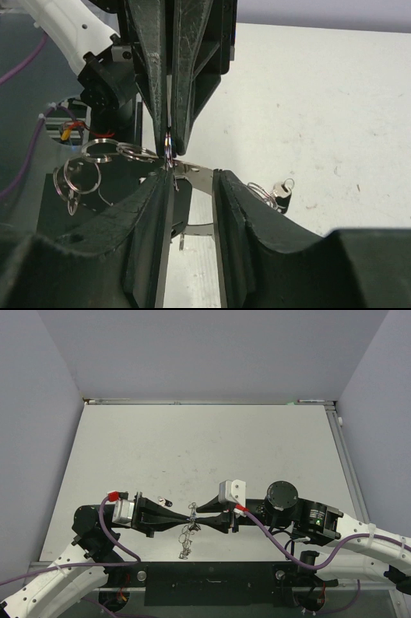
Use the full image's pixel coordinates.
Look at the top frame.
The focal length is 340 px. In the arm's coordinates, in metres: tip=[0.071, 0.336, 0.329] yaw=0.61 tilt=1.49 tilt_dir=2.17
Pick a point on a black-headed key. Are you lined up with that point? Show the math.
Black-headed key: pixel (282, 193)
Going straight down, the gripper lands at: (165, 301)
Error right in the image: about 0.170 m
Error up in the image: about 0.152 m
Image right, in the arm's axes = (cos(yaw), sin(yaw)) = (cos(0.61), sin(0.61)) = (0.820, 0.573)
Image up, in the arm's axes = (-sin(yaw), cos(yaw)) = (-0.573, 0.820)
Move = error right * image right + error up * image up = 0.170 * (0.820, 0.573) + 0.152 * (-0.573, 0.820) = (0.052, 0.222) m
Goal = tip + move = (0.071, 0.336) + (0.052, 0.222) = (0.123, 0.558) m
Length of the move = sqrt(0.052^2 + 0.222^2) = 0.228 m
Lined up (within 0.02 m)? 0.228 >= 0.02, so no
